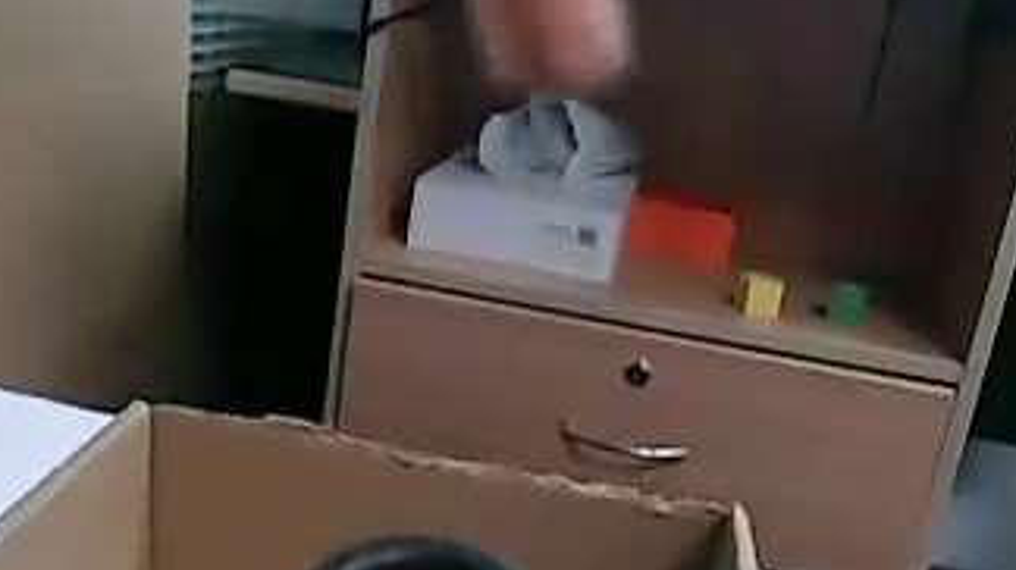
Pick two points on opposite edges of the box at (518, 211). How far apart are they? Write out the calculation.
True size ≈ 16.2 cm
Endpoints: (415, 193), (622, 231)
Apparent size = √((622 - 415)² + (231 - 193)²) = 210 px
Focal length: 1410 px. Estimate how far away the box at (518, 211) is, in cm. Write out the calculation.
Depth = focal length × true size / apparent size = 1410 × 16.2 / 210 = 108.8 cm
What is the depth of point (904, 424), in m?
0.988
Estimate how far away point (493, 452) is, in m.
1.080
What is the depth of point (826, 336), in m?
1.016
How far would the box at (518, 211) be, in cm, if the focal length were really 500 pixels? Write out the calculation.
Depth = focal length × true size / apparent size = 500 × 16.2 / 210 = 38.6 cm
